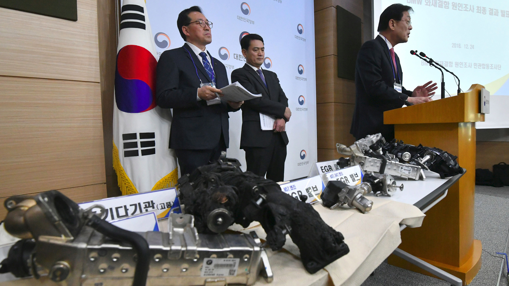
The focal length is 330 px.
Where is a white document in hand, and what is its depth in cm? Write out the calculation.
Pixel: (237, 93)
Endpoints: (221, 90), (261, 97)
Apparent span = sqrt((261 - 221)^2 + (97 - 90)^2) = 41 px
Real span ≈ 22.9 cm
Depth = focal length * real span / apparent span = 330 * 22.9 / 41 = 184.3 cm
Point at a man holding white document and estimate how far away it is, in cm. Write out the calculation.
Pixel: (194, 94)
Endpoints: (188, 9), (200, 165)
Apparent span = sqrt((200 - 188)^2 + (165 - 9)^2) = 156 px
Real span ≈ 96.3 cm
Depth = focal length * real span / apparent span = 330 * 96.3 / 156 = 203.7 cm
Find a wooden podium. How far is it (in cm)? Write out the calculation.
Pixel: (458, 202)
Endpoints: (442, 99), (446, 271)
Apparent span = sqrt((446 - 442)^2 + (271 - 99)^2) = 172 px
Real span ≈ 95.5 cm
Depth = focal length * real span / apparent span = 330 * 95.5 / 172 = 183.2 cm
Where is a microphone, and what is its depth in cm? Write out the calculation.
Pixel: (432, 65)
Endpoints: (416, 50), (445, 97)
Apparent span = sqrt((445 - 416)^2 + (97 - 50)^2) = 55 px
Real span ≈ 40.1 cm
Depth = focal length * real span / apparent span = 330 * 40.1 / 55 = 240.6 cm
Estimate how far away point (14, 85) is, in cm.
167.1
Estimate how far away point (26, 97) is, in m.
1.70
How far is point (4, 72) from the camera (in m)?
1.64
